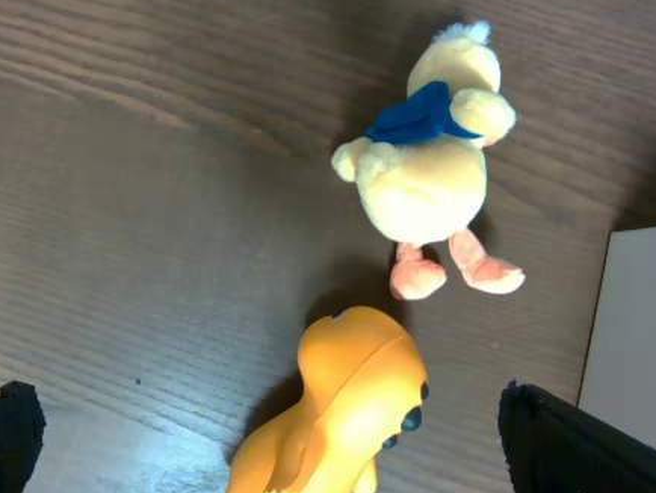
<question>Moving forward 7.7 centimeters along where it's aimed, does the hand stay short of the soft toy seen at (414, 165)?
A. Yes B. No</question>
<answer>A. Yes</answer>
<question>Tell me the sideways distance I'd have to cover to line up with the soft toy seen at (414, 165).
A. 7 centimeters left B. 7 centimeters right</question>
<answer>B. 7 centimeters right</answer>
